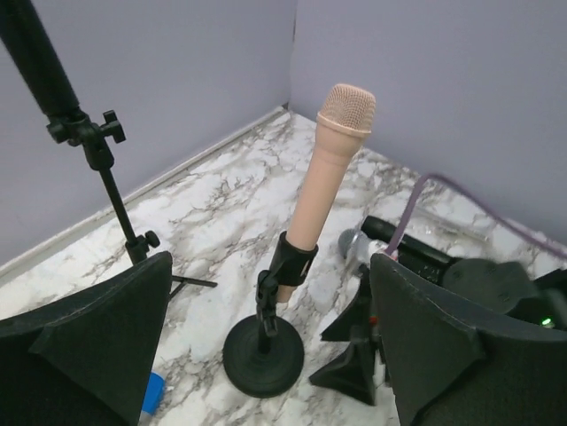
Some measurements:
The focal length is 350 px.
The black round-based metal stand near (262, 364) sits 35.4 centimeters from the gripper's fingertips.
Depth-wise, along the approach, the pink mic near (345, 117) lies in front of the fingers by 16.5 centimeters.
The arm's lateral step to align the jaws with the pink mic near (345, 117) is 5.6 centimeters right.
